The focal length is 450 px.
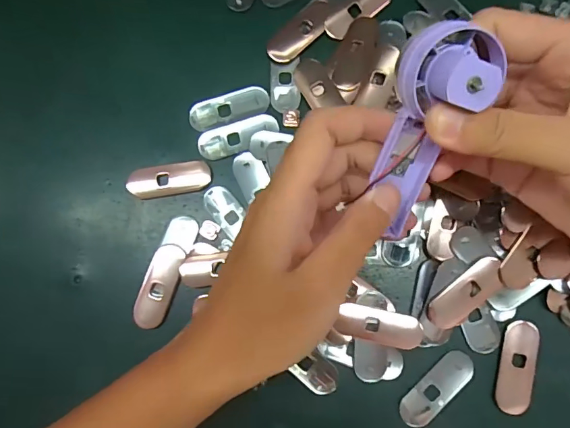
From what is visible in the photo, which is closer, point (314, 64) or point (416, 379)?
point (416, 379)

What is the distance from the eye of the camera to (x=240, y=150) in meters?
0.279

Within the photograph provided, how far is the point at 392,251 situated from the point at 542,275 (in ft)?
0.263

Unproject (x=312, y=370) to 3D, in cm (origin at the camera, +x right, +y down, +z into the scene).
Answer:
(1.6, 9.0, 25.9)

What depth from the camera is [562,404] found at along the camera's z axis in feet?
0.830

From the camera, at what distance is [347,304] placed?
256 millimetres

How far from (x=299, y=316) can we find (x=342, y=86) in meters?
0.152

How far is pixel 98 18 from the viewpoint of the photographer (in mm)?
629

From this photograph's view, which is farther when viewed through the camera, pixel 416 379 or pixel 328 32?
pixel 328 32

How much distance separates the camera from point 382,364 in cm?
25.4

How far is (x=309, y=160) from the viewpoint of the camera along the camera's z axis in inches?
7.35

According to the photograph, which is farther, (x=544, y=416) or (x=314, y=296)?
(x=544, y=416)

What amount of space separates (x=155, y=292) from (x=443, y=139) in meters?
0.183

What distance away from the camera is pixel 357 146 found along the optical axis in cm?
20.7

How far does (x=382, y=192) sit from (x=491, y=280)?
104mm

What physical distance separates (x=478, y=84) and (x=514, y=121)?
0.020 meters

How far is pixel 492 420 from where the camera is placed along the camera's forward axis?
251 millimetres

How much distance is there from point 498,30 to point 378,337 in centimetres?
16.5

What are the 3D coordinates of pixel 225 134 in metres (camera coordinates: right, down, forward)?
(-0.037, -0.049, 0.279)

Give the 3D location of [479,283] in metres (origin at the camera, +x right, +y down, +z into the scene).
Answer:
(0.110, 0.039, 0.255)

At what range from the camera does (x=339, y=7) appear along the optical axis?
0.938 feet
